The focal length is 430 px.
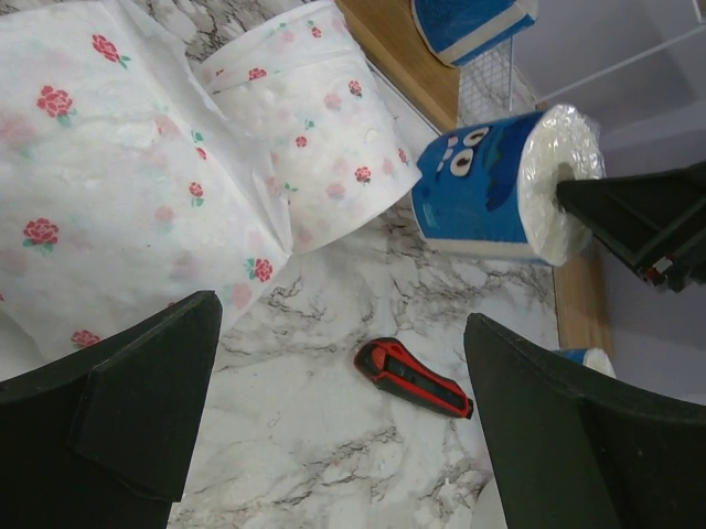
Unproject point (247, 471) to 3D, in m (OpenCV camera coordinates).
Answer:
(-0.067, 0.124, 0.264)

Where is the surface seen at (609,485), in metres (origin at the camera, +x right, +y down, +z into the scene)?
(0.038, 0.033, 0.065)

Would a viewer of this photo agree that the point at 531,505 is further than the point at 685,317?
No

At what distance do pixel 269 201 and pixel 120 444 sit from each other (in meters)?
0.112

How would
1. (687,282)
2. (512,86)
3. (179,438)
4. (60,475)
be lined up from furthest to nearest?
1. (512,86)
2. (687,282)
3. (179,438)
4. (60,475)

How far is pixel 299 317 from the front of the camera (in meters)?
0.313

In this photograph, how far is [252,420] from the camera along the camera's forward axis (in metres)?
0.272

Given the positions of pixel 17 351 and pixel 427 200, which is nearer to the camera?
pixel 17 351

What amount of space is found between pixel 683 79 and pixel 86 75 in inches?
37.45

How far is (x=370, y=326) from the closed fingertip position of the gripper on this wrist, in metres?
0.218

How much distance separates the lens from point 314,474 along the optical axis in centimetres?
29.8

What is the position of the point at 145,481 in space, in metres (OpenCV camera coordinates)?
(-0.048, 0.048, 0.097)

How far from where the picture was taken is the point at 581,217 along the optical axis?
0.300 metres

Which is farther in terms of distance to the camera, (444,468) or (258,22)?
(444,468)

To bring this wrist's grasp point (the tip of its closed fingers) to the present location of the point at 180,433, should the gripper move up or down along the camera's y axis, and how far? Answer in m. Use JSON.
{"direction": "down", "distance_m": 0.026}

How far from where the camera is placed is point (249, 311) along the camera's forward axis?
0.935 ft

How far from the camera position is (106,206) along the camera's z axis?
13.7 cm

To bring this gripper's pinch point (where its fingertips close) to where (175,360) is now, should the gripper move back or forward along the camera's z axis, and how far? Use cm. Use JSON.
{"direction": "back", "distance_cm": 3.5}

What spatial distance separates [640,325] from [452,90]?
577 millimetres

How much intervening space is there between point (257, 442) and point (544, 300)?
0.510 m

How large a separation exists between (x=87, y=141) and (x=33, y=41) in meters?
0.031

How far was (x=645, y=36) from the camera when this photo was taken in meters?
0.678

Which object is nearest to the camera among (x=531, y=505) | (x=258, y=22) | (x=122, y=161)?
(x=531, y=505)

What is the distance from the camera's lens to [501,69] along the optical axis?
2.263ft

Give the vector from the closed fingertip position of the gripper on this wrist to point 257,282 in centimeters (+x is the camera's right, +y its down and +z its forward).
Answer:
(-3.2, -1.4, 1.9)

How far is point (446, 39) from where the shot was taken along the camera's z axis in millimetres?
477

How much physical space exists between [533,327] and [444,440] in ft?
0.858
